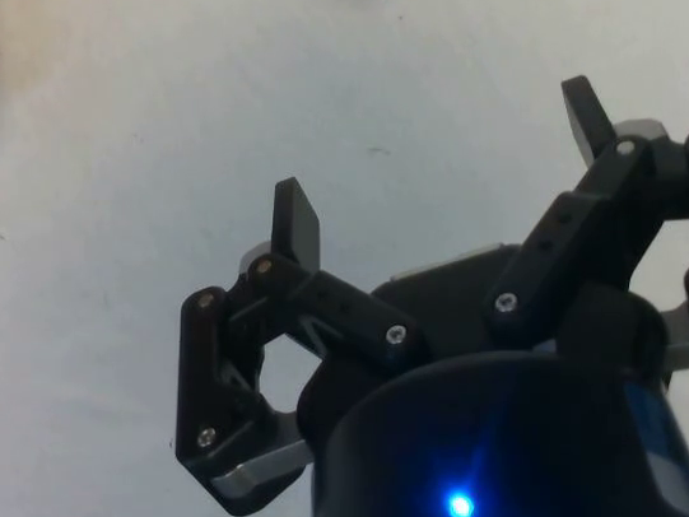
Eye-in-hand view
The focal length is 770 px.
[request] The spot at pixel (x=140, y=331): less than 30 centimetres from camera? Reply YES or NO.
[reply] NO
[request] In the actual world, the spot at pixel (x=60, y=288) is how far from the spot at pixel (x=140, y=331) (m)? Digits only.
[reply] 0.069
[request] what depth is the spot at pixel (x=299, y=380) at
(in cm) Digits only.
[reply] 64.3
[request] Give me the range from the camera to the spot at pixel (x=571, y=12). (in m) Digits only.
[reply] 0.456
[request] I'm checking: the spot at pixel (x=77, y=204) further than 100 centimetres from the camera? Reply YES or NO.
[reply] NO
